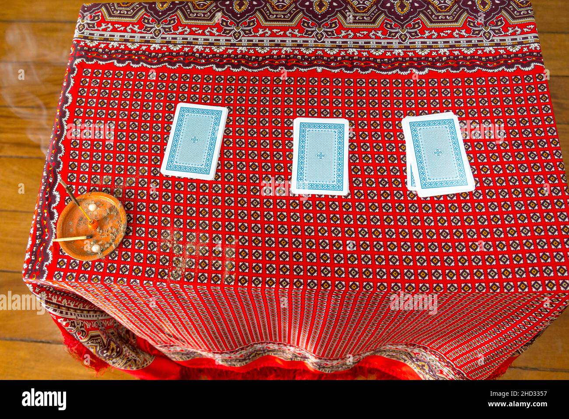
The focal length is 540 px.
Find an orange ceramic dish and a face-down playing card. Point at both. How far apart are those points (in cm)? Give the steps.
Orange ceramic dish: at (100, 234), depth ≈ 58.1 cm
Face-down playing card: at (437, 155), depth ≈ 60.9 cm
Offset across the image ≈ 38.4 cm
Depth offset = 60.9 - 58.1 = 2.8 cm
Distance = sqrt(offset across the image^2 + depth offset^2) = sqrt(38.4^2 + 2.8^2) = 38.5 cm
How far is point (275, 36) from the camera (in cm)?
66.6
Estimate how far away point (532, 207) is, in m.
0.586
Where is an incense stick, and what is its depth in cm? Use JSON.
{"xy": [74, 199], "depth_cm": 56.7}
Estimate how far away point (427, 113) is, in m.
0.629
